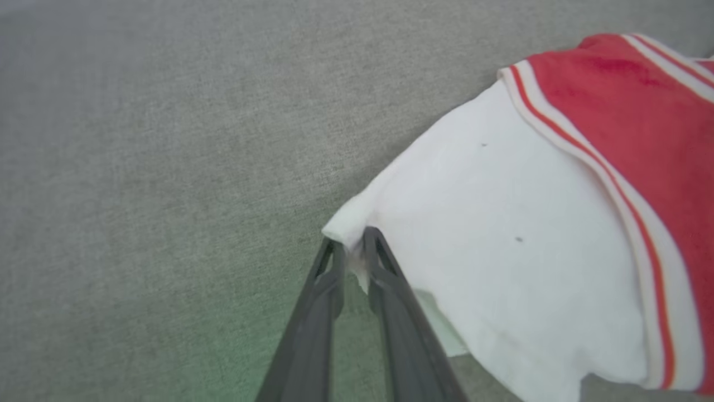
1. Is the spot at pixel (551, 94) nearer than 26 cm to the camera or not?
Yep.
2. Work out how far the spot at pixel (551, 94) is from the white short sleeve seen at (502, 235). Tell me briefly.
Roughly 8.4 cm in a straight line.
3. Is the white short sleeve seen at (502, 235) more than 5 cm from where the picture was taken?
Yep.
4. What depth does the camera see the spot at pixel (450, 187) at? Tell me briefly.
About 12.6 cm from the camera.
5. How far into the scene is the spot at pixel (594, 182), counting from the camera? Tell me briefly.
Looks like 12.9 cm.
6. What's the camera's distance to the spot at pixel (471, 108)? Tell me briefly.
14.0 cm or so.
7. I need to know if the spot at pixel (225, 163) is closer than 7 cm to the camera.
Nope.
